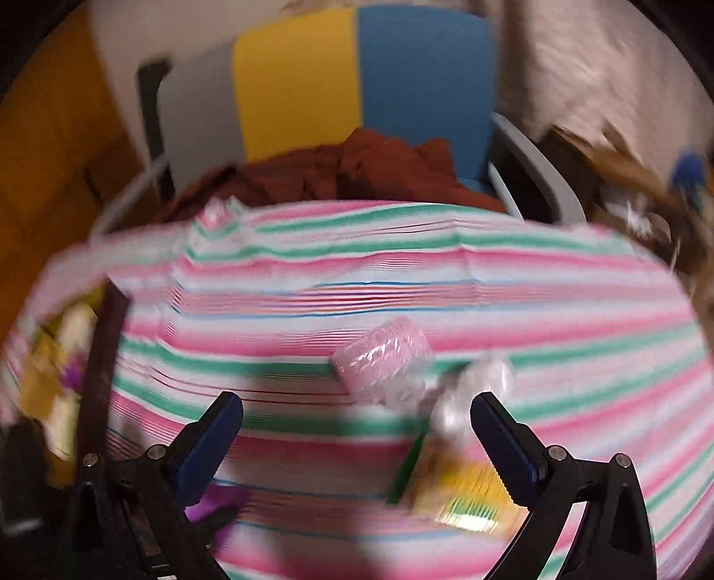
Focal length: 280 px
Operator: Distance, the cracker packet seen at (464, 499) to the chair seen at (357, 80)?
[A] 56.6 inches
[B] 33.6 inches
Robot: [B]
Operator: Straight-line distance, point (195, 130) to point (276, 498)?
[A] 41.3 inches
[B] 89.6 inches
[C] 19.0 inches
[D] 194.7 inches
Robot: [A]
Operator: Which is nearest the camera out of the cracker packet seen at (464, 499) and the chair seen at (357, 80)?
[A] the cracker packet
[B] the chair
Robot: [A]
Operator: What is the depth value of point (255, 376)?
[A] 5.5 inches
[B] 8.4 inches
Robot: [B]
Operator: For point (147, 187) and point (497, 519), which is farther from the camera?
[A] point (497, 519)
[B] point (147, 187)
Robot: [B]
